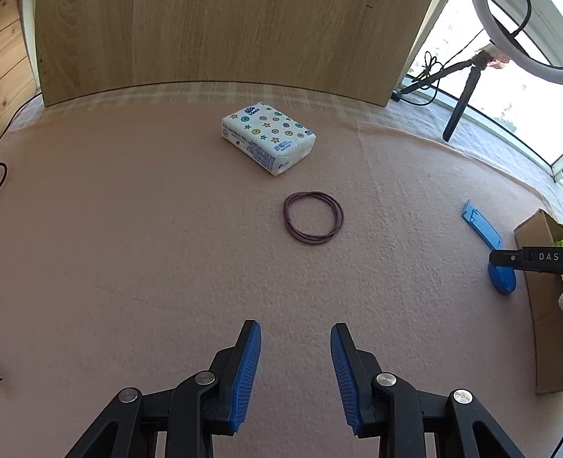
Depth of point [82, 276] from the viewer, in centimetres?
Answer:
Around 15.9 cm.
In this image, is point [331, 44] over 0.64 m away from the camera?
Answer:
no
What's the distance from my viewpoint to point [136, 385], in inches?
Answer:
Maybe 5.1 in.
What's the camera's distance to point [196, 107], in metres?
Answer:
It's about 0.283 m away.
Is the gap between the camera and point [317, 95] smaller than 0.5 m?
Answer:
yes
